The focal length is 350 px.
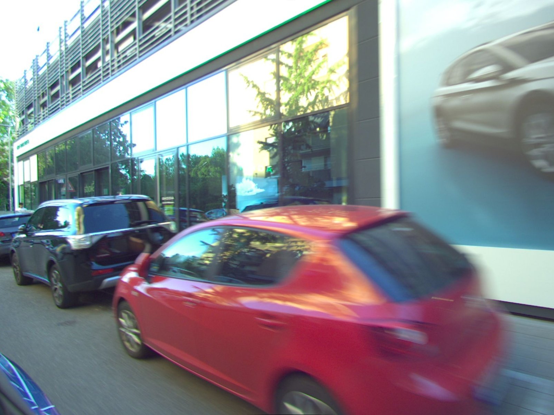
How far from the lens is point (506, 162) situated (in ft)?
13.3

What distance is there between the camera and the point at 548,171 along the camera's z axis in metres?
3.77

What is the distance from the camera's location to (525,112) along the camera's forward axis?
12.7ft

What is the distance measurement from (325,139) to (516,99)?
22.8 m

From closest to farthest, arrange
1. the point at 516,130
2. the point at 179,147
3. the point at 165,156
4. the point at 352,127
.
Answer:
the point at 516,130, the point at 352,127, the point at 179,147, the point at 165,156

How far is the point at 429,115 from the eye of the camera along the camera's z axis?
15.7 ft

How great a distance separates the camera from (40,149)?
773 inches

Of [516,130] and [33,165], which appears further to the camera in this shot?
[33,165]

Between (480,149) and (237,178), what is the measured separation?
35.9 meters

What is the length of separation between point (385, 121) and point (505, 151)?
5.41ft

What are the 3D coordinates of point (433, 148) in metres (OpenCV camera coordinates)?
(2.17, -0.79, 4.67)

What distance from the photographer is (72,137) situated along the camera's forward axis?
15.9m

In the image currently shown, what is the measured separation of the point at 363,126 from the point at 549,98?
2468mm

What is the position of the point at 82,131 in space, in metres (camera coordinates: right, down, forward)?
(-8.12, -3.09, 14.91)

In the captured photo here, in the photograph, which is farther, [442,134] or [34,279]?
[34,279]

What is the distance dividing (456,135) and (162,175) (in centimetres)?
822

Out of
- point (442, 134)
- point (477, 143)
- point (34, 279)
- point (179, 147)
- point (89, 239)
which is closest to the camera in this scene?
point (477, 143)

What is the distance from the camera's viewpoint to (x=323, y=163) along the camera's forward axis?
28.3 metres

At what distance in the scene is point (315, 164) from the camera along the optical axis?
28.8 m

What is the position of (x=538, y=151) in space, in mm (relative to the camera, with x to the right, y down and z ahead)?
(3020, -632, 3849)

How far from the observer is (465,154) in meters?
4.36

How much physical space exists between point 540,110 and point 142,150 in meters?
10.2

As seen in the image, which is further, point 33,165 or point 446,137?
point 33,165
